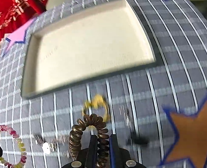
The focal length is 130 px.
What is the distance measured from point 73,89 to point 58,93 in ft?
0.112

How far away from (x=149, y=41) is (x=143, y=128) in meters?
0.157

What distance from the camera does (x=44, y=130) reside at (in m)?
0.236

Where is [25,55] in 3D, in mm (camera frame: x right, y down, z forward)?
(-200, -83, 293)

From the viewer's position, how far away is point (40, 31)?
34.4 centimetres

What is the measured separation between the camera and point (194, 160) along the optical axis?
0.146 m

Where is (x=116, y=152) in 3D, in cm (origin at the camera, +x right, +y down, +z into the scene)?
(1.0, 5.0, 8.5)

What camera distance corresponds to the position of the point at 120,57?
0.246 meters

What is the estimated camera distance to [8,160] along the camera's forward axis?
9.29 inches

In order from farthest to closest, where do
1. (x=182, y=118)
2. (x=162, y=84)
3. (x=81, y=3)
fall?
(x=81, y=3)
(x=162, y=84)
(x=182, y=118)

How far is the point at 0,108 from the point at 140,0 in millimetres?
523

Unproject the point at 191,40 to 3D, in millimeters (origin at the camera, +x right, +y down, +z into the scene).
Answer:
(190, -104, 226)

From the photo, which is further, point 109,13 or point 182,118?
point 109,13

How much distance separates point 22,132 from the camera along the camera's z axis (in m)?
0.251

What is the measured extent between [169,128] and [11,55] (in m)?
0.518

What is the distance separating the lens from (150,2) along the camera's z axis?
29.8 centimetres

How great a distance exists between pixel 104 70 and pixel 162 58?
11.3 cm

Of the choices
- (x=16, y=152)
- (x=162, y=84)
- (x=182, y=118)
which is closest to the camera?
(x=182, y=118)

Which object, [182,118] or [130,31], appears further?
[130,31]

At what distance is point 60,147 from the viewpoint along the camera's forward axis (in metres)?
0.214

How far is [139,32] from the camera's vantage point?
0.850ft

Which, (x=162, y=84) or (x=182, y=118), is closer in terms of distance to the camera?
(x=182, y=118)

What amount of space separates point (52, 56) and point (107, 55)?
0.450 feet
